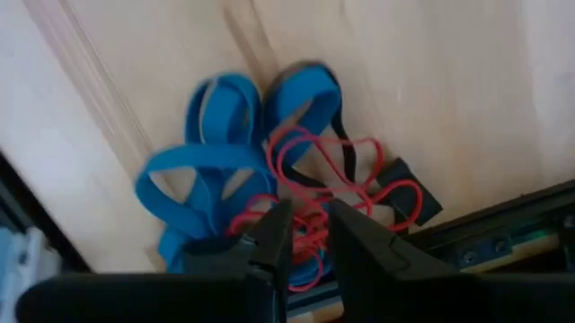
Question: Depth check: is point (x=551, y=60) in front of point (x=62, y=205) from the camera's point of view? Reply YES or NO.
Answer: YES.

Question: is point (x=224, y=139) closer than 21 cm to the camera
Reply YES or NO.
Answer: YES.

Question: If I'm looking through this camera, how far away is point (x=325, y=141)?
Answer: 17.8 cm.

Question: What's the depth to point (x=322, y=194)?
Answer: 18.5 cm.

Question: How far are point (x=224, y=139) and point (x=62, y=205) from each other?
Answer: 13.9 cm.

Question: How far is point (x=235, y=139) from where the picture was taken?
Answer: 17.1 cm.

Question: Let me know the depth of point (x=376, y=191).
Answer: 18.9 cm.

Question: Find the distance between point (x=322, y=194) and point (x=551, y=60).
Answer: 15.5 cm.

